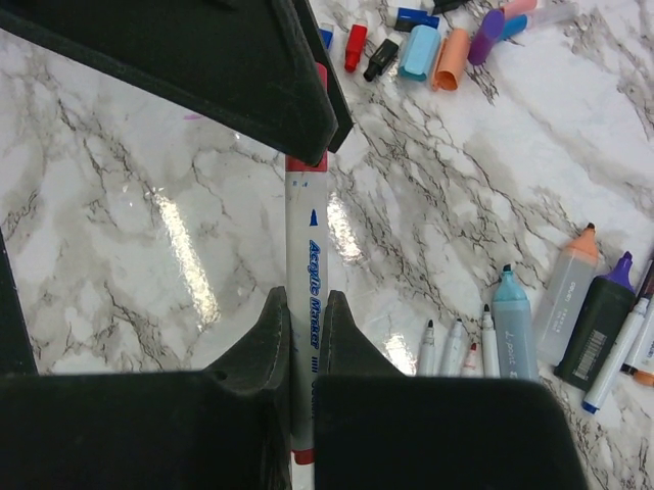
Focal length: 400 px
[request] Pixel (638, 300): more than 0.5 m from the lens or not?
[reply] no
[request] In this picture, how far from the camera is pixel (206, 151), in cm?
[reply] It's roughly 30.0 cm from the lens.
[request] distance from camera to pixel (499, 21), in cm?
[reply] About 28.5 cm.
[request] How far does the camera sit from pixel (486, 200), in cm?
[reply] That's 29.2 cm.
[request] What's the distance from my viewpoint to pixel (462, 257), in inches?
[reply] Roughly 11.2 in.
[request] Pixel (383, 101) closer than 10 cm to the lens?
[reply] no
